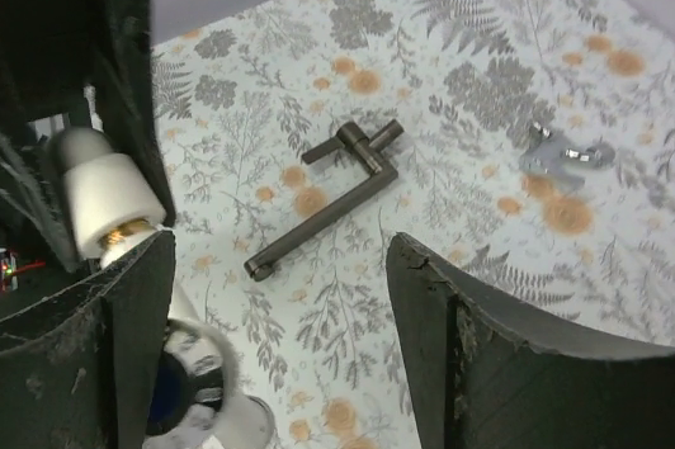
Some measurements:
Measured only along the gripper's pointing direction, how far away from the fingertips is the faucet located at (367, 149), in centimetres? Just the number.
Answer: 29.9
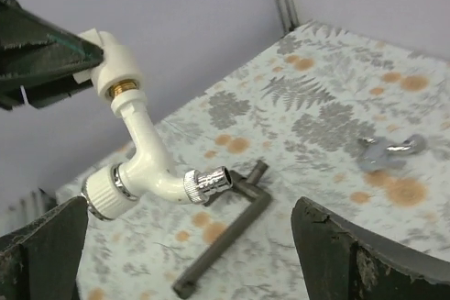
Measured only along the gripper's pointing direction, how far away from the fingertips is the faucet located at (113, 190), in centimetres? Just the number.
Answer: 6.5
